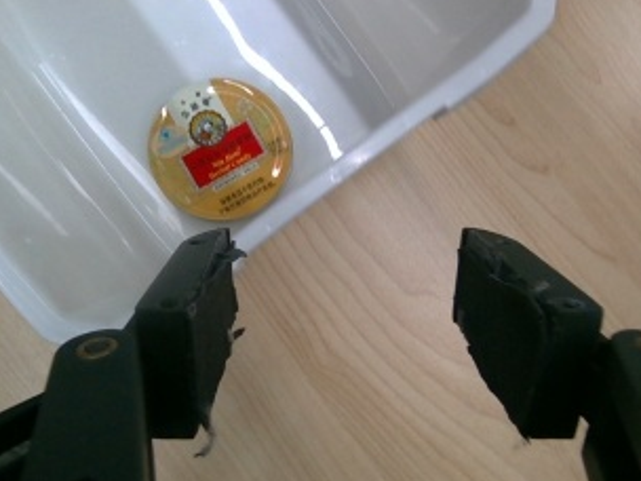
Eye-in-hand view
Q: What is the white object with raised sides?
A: It is a plastic tray or bin.
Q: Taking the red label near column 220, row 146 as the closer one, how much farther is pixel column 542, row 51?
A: 42 millimetres.
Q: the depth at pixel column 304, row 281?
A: 251 millimetres.
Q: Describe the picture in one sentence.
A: A round gold tin with a red label sits in a white plastic tray on a light wooden surface, with two black gripper fingers in the foreground.
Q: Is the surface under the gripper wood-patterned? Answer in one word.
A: Yes
